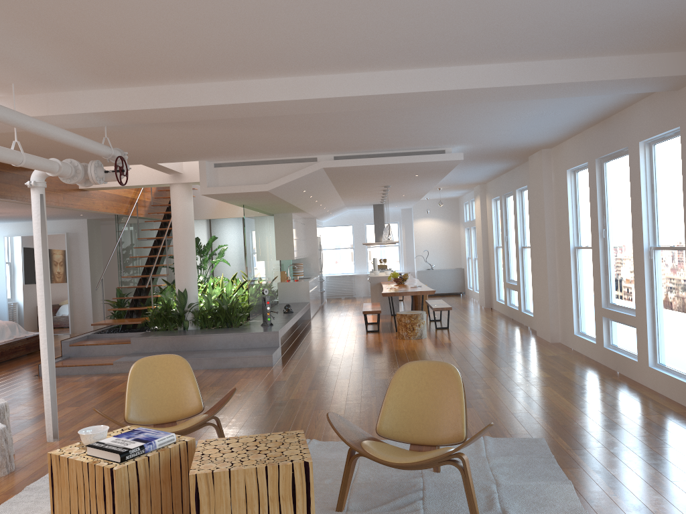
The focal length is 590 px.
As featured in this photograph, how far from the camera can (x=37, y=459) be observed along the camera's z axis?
450 centimetres

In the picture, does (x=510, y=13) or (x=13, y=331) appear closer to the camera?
(x=510, y=13)

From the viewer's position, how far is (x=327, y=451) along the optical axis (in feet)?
14.2

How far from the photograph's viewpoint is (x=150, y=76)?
432 centimetres

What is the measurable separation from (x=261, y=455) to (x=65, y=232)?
10.8 meters

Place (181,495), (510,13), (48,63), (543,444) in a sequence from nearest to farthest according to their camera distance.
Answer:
(181,495), (510,13), (48,63), (543,444)

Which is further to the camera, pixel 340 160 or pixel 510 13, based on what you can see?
pixel 340 160

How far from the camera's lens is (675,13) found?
359cm

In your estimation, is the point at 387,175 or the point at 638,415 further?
the point at 387,175

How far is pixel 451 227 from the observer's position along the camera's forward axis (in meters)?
16.9

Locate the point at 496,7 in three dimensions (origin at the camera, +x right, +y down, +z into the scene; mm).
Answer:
(872, -1415, 3368)

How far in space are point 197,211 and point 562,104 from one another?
935 cm

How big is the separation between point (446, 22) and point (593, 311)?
483 centimetres

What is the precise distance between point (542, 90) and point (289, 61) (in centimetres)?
198

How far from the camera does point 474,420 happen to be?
4901 mm

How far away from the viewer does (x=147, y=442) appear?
2.96 meters

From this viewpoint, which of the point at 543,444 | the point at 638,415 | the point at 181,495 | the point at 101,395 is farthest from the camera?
the point at 101,395

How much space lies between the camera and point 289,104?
464 cm

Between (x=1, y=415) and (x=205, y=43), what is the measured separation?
3.21 metres

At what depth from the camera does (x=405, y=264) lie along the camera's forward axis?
17449mm

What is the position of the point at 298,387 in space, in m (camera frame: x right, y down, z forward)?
(-0.48, 1.41, 6.42)

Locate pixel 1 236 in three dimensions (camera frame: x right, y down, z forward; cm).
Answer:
(-711, -42, 1234)

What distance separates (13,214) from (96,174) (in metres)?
6.17
